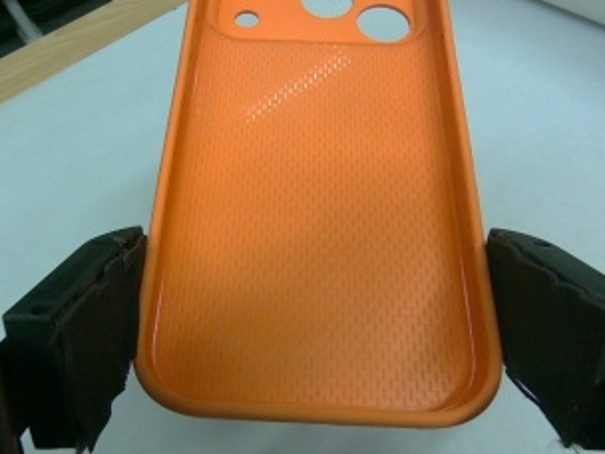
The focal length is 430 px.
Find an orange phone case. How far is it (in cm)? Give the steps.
Position in the image: (317, 315)
Opposite edges: (154, 213), (478, 213)
Size in pixels = 478 - 154 = 324 px
True size: about 6.6 cm
Depth = focal length * true size / size in pixels = 430 * 6.6 / 324 = 8.8 cm
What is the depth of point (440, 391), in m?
0.079
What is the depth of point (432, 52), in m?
0.109
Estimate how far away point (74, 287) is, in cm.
6.4
